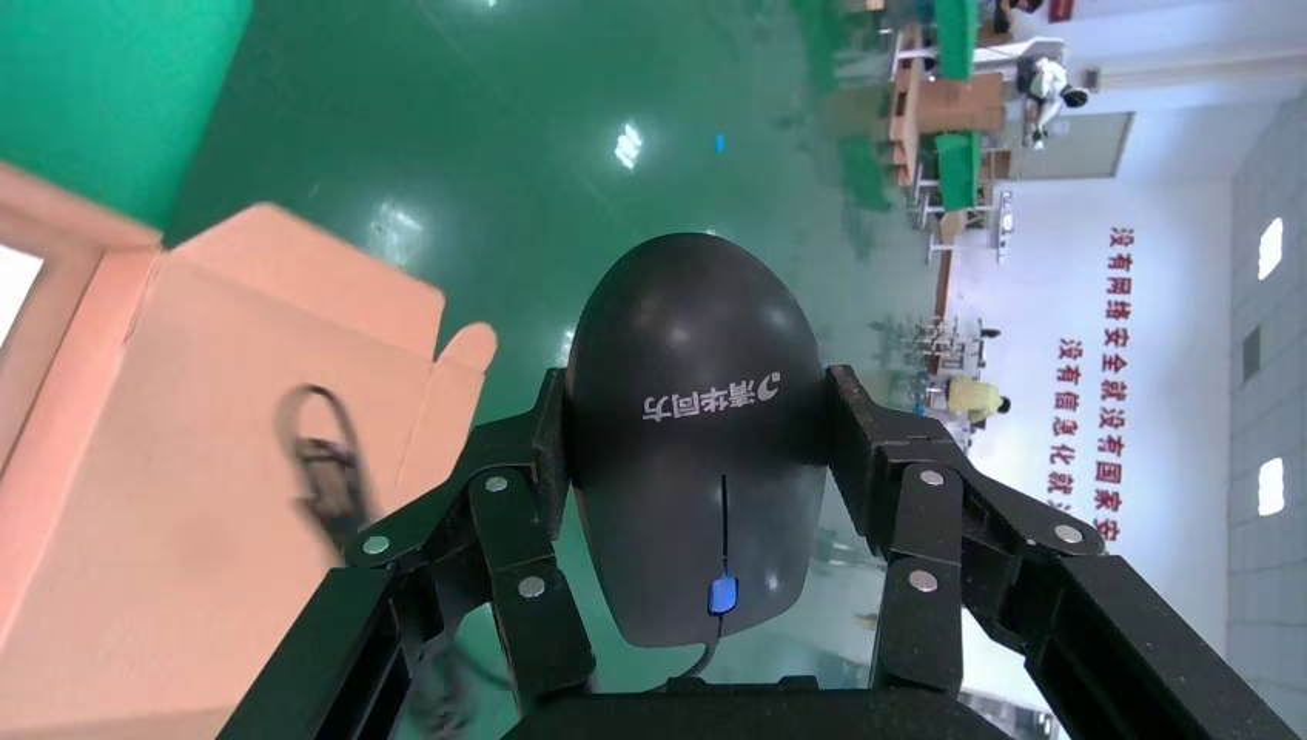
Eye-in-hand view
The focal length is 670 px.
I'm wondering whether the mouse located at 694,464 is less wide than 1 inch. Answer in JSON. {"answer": false}
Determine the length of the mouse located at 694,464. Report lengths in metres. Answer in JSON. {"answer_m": 0.090}
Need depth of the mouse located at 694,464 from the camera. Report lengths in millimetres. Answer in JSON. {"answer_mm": 134}
